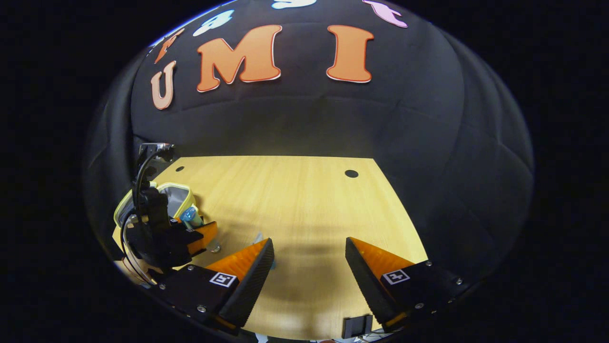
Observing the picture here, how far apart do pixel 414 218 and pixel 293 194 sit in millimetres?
764

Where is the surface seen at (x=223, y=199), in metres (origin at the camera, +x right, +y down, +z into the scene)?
(-0.271, 0.091, 0.458)

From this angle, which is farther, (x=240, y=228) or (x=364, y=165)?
(x=364, y=165)

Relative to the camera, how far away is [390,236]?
32.7 centimetres

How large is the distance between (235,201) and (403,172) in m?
0.734

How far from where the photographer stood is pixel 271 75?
0.425m

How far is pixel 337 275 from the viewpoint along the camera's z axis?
25.2cm

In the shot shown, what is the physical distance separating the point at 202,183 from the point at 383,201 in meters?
0.685

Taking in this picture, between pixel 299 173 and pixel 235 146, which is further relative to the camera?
pixel 235 146

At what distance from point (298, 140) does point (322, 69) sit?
346 mm

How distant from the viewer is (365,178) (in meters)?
0.547

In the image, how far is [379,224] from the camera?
366 millimetres

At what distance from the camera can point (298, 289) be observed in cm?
22.5

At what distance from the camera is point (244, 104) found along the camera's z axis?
0.512 metres

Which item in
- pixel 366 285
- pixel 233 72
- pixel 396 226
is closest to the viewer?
pixel 366 285

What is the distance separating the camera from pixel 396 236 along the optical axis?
12.74 inches

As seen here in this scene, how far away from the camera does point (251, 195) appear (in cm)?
48.2

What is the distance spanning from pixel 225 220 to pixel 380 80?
0.744 m

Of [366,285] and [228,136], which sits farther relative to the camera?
[228,136]

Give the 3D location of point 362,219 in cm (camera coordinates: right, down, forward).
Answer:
(15.8, 13.6, 38.4)

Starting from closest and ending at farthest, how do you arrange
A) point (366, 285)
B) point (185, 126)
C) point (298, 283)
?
1. point (366, 285)
2. point (298, 283)
3. point (185, 126)

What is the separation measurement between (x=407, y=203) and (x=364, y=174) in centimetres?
39.7

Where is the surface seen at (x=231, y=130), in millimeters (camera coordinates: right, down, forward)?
(-327, -230, 600)
